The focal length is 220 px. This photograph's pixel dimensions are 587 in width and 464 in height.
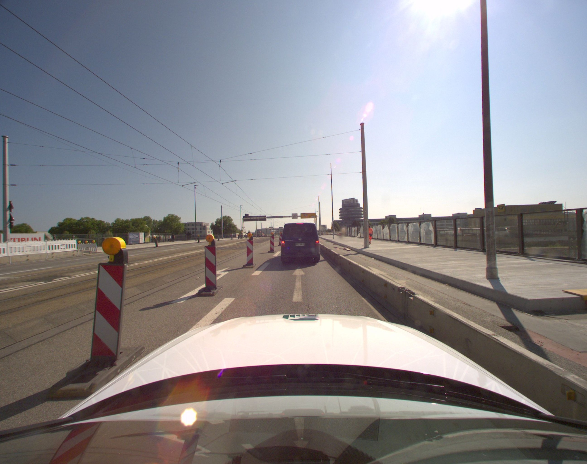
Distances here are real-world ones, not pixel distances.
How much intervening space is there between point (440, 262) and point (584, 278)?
12.0ft

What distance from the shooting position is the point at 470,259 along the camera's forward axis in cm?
887

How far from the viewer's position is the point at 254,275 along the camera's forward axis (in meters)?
7.80

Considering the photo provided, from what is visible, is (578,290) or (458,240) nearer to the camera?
(578,290)

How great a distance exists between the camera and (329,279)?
22.7ft

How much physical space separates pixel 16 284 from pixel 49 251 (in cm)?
1562

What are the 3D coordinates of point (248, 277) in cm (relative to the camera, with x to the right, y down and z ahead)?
(-165, 156, 740)

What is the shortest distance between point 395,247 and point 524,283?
10.6 m

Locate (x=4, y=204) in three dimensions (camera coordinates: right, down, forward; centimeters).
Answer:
(-2317, -208, 1734)

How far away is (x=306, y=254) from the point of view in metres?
10.00

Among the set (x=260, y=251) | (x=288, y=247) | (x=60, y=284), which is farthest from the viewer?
(x=260, y=251)

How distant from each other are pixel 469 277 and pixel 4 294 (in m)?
11.8

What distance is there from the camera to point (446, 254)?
10.9 metres

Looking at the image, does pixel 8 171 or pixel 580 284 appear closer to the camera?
pixel 580 284

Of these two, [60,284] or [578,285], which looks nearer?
[578,285]

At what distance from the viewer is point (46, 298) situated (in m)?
4.81

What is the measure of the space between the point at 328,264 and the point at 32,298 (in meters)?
9.06

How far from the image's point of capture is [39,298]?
474 centimetres

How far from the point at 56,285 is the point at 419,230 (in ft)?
65.1

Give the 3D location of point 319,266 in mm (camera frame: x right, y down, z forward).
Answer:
(941, 1548, 9627)

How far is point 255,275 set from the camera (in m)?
7.69

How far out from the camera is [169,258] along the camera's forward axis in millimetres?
12114

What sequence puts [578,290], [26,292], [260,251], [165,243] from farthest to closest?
[165,243] → [260,251] → [26,292] → [578,290]
